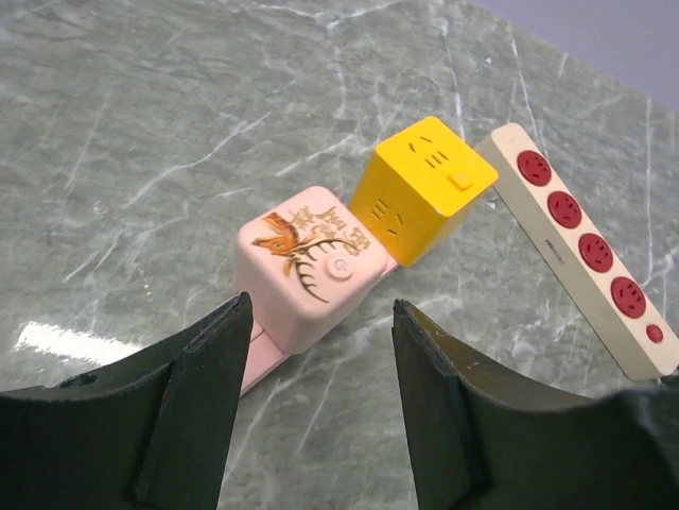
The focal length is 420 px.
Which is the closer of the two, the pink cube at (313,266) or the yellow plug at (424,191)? The pink cube.
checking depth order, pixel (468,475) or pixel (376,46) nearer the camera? Pixel (468,475).
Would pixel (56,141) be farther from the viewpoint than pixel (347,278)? Yes.
